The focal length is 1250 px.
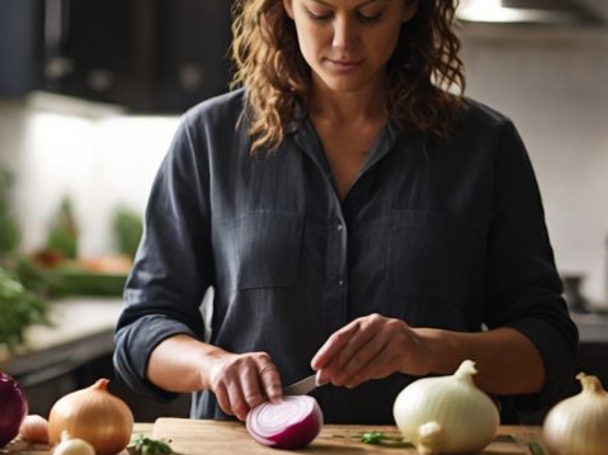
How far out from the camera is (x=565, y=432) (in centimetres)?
149

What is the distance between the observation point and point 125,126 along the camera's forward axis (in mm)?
5140

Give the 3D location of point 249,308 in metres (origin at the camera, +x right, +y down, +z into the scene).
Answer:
(-0.08, 0.13, 1.92)

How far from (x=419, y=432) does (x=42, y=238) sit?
11.2 ft

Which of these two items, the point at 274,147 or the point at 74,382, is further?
the point at 74,382

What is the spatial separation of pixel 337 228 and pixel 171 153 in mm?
302

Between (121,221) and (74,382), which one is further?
(121,221)

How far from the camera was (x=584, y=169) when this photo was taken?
4745mm

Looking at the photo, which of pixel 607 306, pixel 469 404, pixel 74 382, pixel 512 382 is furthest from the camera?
pixel 607 306

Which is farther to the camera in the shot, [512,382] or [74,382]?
[74,382]

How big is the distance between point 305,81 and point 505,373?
1.89 ft

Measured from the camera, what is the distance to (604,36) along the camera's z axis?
4736 millimetres

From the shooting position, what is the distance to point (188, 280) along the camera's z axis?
6.40 feet

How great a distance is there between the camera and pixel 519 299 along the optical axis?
190 cm

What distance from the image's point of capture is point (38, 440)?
1.68 m

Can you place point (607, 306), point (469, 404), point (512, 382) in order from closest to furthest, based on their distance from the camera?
point (469, 404) → point (512, 382) → point (607, 306)

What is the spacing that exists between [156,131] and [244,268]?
3.28 metres

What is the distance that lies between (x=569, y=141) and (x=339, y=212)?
3.00 meters

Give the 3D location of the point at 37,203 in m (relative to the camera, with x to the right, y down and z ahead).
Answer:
(-1.00, -0.09, 4.66)

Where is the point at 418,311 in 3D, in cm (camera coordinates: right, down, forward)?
(17, 13, 189)

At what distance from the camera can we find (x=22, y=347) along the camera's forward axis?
9.66 feet

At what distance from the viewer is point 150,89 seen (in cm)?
475

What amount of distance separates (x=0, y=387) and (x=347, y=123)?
71cm
